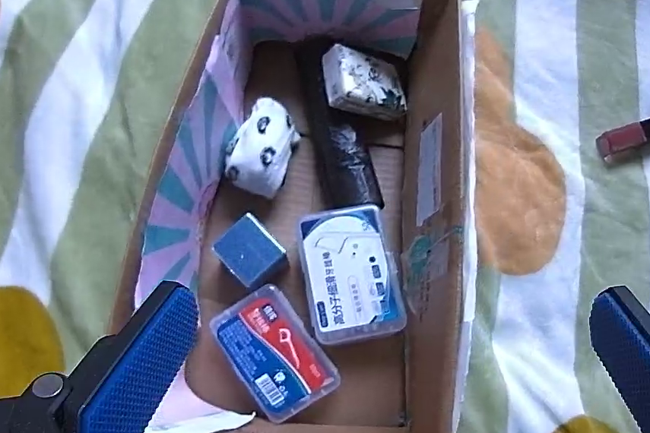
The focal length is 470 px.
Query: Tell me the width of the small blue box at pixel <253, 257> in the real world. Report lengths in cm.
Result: It measures about 4.2 centimeters.
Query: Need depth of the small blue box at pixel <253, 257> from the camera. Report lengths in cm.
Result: The depth is 28.3 centimeters.
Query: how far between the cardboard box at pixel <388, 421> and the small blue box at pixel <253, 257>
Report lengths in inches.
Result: About 5.6 inches.
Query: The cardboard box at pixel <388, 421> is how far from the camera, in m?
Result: Depth: 0.276 meters.
